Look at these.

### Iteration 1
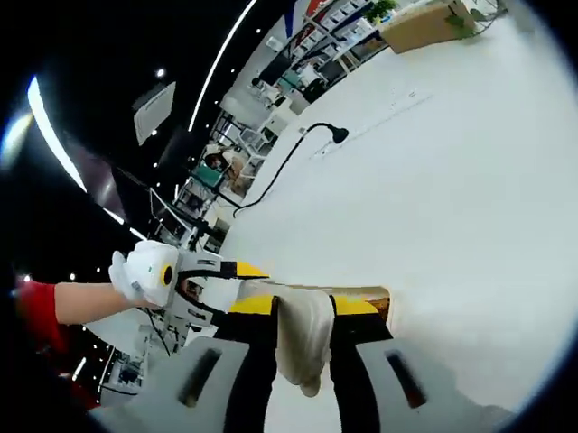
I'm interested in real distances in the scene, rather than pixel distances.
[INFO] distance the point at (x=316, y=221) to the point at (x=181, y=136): 2044 mm
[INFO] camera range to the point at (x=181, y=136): 1670 mm
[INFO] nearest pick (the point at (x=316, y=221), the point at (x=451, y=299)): The point at (x=451, y=299)

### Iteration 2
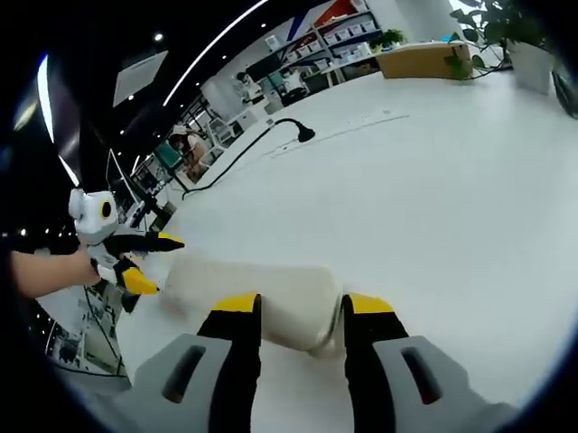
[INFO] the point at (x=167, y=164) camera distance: 1515 mm
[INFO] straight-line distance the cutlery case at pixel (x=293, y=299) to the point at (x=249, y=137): 753 mm
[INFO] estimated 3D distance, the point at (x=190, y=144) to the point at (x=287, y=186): 2322 mm
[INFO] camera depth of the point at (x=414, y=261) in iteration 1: 143 mm

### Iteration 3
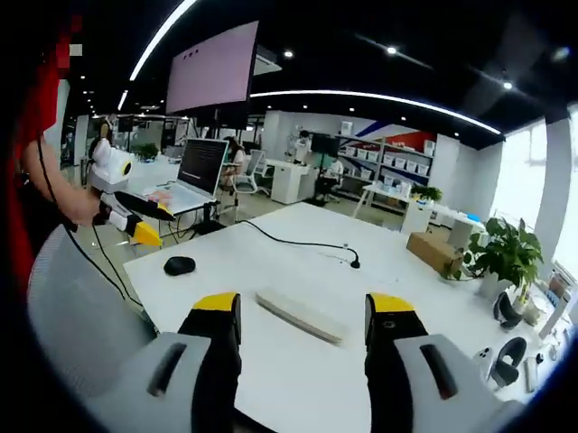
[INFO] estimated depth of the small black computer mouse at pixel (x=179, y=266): 453 mm
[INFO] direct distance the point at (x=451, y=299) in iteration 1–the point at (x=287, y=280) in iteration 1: 218 mm
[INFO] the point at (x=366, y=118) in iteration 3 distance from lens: 5512 mm
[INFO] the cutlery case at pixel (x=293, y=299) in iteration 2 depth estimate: 119 mm
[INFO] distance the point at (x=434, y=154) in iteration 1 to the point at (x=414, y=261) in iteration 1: 129 mm
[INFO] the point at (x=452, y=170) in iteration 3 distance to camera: 4054 mm
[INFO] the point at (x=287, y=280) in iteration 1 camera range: 269 mm
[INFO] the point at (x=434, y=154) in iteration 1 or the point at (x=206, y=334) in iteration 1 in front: The point at (x=434, y=154) in iteration 1
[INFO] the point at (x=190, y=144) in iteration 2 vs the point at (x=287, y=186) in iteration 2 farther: The point at (x=190, y=144) in iteration 2
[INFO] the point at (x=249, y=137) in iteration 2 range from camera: 744 mm
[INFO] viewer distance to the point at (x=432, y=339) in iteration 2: 76 mm
